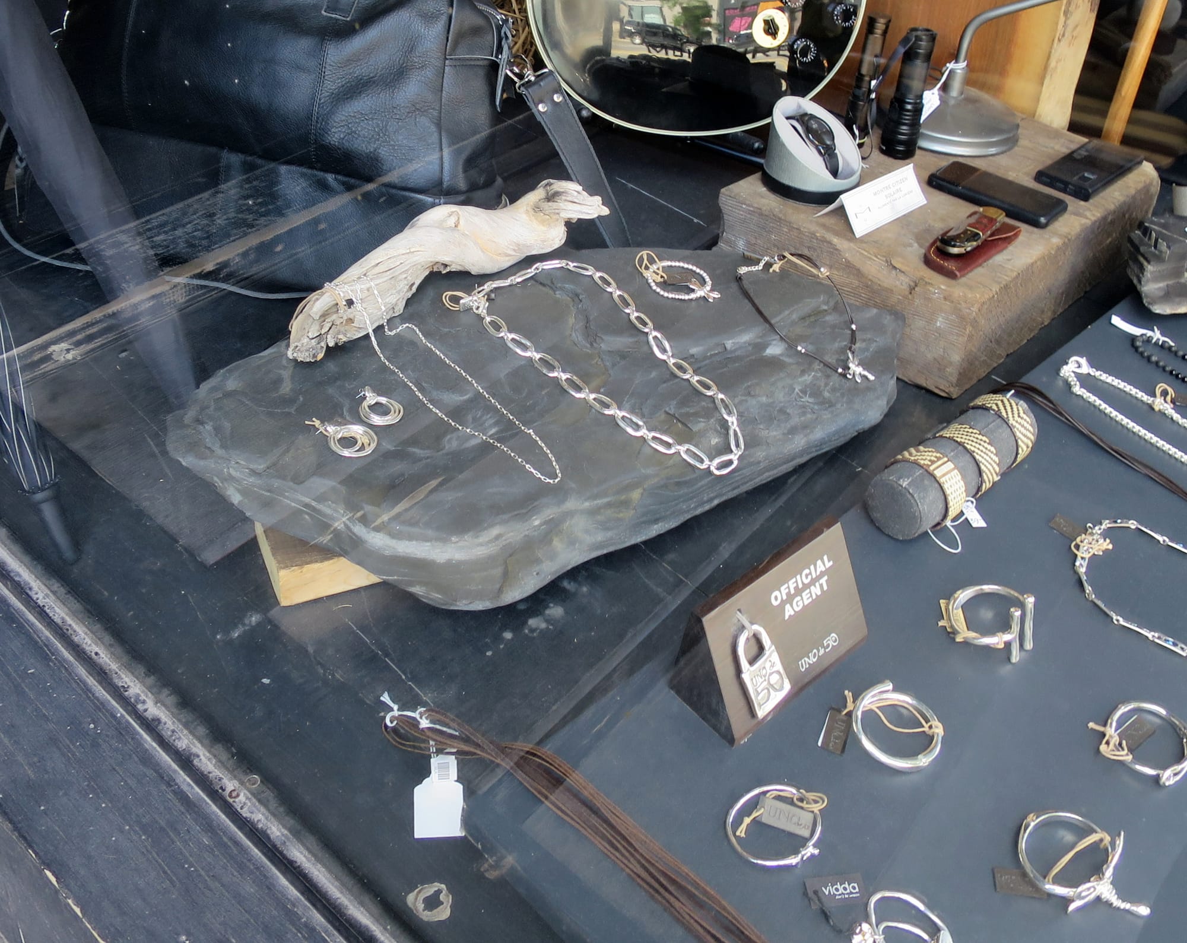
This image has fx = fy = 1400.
What's the camera's distance to the large flat slate rock at <477, 487>? No need to be exact. 976 mm.
What's the depth to the wooden display block at <977, 297>? No need to be exact. 1139 mm.
Give me the depth of pixel <135, 711>. No need to be exact. 964 mm.
Tell me the distance from the viewpoint to the driftwood piece at <435, 254>. No need to be exact. 1103 mm.
Find the distance between pixel <373, 327> and the large flat slate rock at <477, 487>. No need to be exact. 186 mm.
depth of pixel <247, 607>
No need to be exact. 1010 mm.
How far into the scene is pixel <1108, 523>, counting from the camera? No need to be exact. 1046 mm.
What distance separates pixel <373, 327> from the camera? No need to be exact. 1083 mm.
